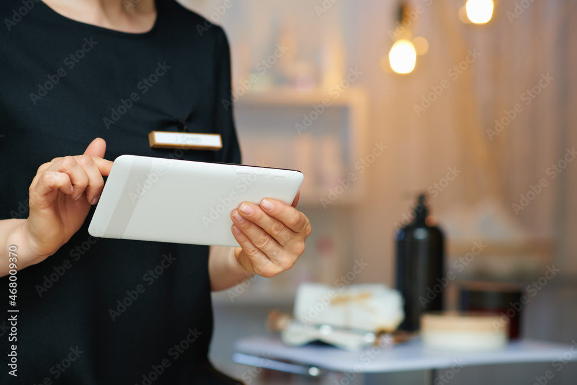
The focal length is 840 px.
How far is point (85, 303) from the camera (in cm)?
84.3
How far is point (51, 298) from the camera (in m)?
0.834
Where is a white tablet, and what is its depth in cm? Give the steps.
Location: (183, 198)
Endpoints: (95, 210), (299, 186)
Size in pixels = sqrt((299 - 95)^2 + (210 - 186)^2) = 205 px
Real size: about 18.9 cm
Depth = focal length * real size / size in pixels = 840 * 18.9 / 205 = 77.4 cm
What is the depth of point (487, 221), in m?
1.621
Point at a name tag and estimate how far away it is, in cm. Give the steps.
Location: (184, 140)
Endpoints: (148, 138), (221, 142)
Size in pixels = sqrt((221 - 148)^2 + (142 - 138)^2) = 73 px
Real size: about 7.9 cm
Depth = focal length * real size / size in pixels = 840 * 7.9 / 73 = 90.9 cm
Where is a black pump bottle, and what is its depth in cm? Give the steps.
Location: (420, 266)
Endpoints: (416, 329), (421, 195)
Size in pixels = sqrt((421 - 416)^2 + (329 - 195)^2) = 134 px
Real size: about 19.9 cm
Depth = focal length * real size / size in pixels = 840 * 19.9 / 134 = 124.7 cm
